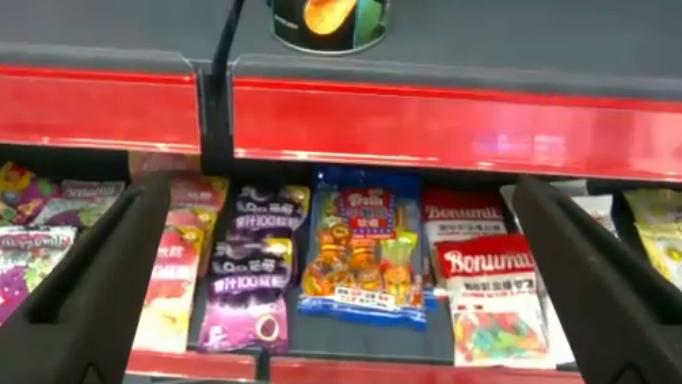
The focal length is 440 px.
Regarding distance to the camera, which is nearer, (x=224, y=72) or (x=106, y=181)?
(x=224, y=72)

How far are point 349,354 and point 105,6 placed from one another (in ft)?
1.44

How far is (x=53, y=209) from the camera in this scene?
0.62 m

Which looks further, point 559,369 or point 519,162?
point 559,369

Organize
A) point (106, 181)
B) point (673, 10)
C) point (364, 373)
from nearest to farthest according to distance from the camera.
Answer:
point (673, 10) → point (364, 373) → point (106, 181)

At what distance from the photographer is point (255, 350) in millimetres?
514

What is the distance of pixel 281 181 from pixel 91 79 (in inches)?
18.23

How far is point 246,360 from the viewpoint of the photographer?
0.51 m

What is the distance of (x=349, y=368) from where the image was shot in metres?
0.53

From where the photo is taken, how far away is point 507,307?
578mm

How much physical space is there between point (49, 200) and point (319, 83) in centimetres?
59.5

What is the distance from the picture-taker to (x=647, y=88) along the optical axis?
24.9 cm

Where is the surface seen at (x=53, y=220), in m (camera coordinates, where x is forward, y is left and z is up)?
(0.609, 0.420, -0.041)

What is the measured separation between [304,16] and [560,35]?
153mm

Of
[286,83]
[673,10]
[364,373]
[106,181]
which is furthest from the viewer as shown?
[106,181]

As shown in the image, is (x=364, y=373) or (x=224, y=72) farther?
(x=364, y=373)

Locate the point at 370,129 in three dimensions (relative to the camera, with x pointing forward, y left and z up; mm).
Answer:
(254, -16, 35)

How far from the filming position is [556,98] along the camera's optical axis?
248mm

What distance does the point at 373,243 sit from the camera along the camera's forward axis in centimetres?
60.7

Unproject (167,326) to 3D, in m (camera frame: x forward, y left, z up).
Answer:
(0.521, 0.214, -0.165)

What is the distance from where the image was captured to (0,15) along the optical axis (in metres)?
0.25

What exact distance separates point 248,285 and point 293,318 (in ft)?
0.24

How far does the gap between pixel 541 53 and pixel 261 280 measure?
0.43 meters
